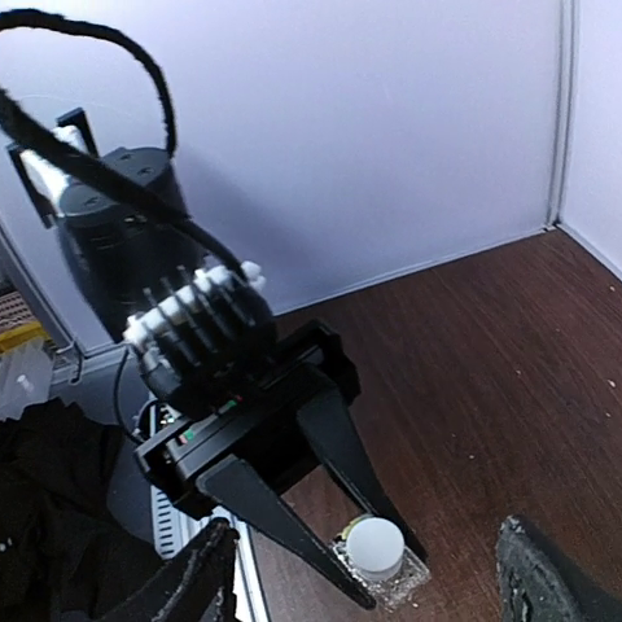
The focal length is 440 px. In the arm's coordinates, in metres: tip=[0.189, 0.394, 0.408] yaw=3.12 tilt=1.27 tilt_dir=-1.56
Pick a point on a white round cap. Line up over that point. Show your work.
White round cap: pixel (375, 541)
Spot straight below the gripper: (386, 588)
Gap right in the picture ≈ -0.002 m
Gap up in the picture ≈ 0.013 m
Picture right, in the arm's axes = (cos(yaw), sin(yaw)) = (cos(3.12), sin(3.12)) = (-1.000, 0.022)
Picture up, in the arm's axes = (-sin(yaw), cos(yaw)) = (-0.022, -1.000)
Move = gap right × picture right + gap up × picture up = -0.002 × (-1.000, 0.022) + 0.013 × (-0.022, -1.000) = (0.002, -0.013) m
New position = tip + move = (0.189, 0.394) + (0.002, -0.013) = (0.191, 0.381) m
Distance to move = √(0.002² + (-0.013)²) = 0.013 m
Already lined up (within 0.02 m)? 0.013 < 0.02, so yes
